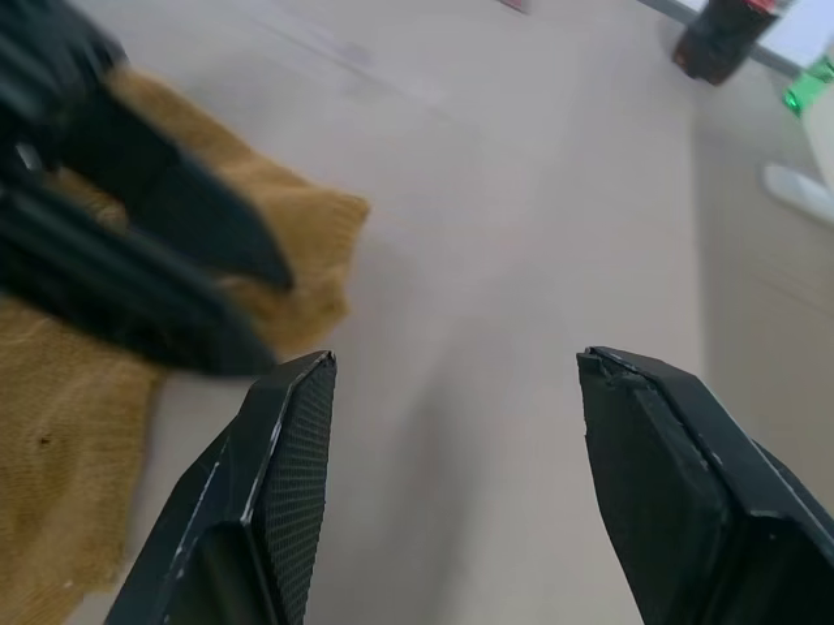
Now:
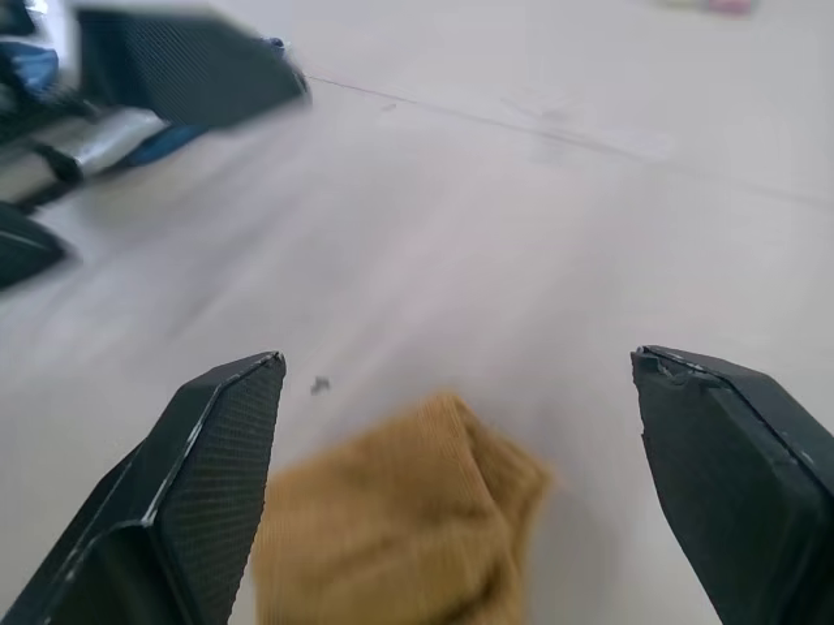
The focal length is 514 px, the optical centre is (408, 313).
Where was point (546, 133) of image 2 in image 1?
[320, 56]
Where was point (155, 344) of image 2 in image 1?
out of view
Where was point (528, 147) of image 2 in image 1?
[299, 65]
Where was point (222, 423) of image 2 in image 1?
on the gripper
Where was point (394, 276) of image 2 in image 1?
hidden
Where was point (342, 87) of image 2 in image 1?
out of view
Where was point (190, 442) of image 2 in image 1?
on the gripper
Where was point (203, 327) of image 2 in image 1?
out of view
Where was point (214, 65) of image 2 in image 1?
out of view
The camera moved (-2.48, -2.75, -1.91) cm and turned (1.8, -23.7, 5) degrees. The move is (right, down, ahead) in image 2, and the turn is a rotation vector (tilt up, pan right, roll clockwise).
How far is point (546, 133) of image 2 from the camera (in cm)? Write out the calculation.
Same point in image 1: (320, 56)
Lens distortion: small
Corrected for the turn = (320, 56) rotated by (-1.8, 23.7, -5) degrees = (514, 74)
Shift in y = 74 - 133 = -59 px
Pixels from centre = 74 - 313 = -239 px
Depth = (focal length · move down - pixels from centre · move ahead) / shift = (514 · (-2.75) - (-239) · (-1.91)) / (-59) = (-1413.5 - 456.49) / (-59) = -1869.99 / (-59) = 31.7 cm
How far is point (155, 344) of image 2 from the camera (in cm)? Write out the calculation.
Same point in image 1: out of view, so can't triangulate
Depth by eye ≈ 23.3 cm
